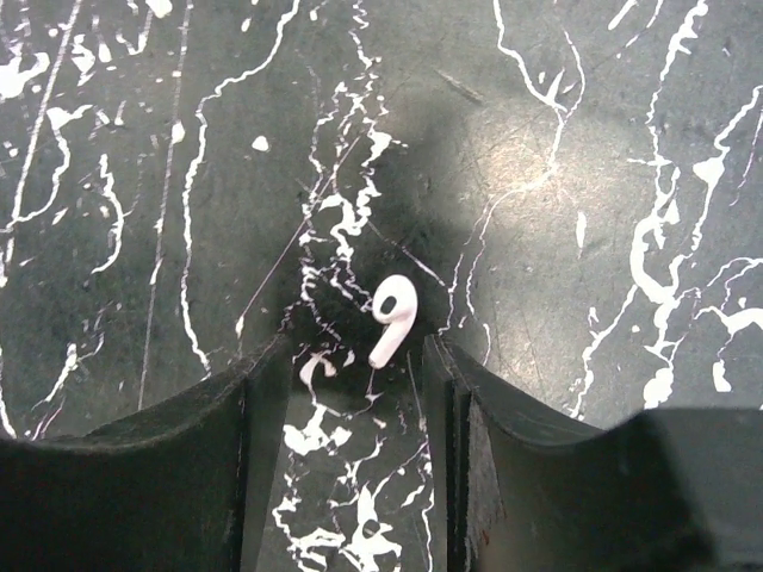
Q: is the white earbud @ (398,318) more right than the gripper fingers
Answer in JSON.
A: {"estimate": true}
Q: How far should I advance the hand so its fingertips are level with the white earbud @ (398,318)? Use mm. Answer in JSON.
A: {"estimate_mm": 10}
